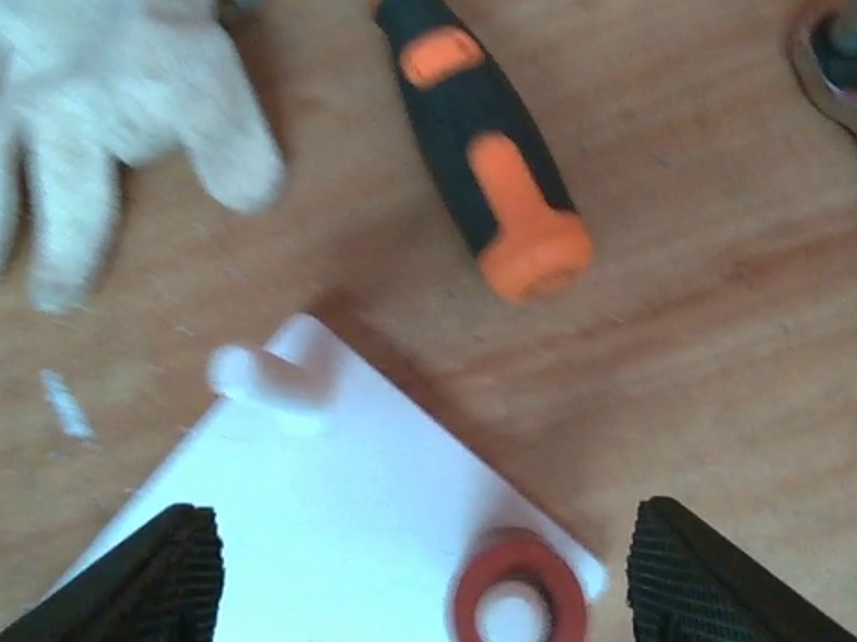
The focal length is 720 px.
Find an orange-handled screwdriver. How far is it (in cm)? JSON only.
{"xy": [482, 143], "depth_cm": 21.1}
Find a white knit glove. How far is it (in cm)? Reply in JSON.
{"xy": [86, 60], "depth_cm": 24.5}
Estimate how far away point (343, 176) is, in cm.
25.3
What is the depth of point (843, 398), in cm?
21.5
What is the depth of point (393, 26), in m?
0.24
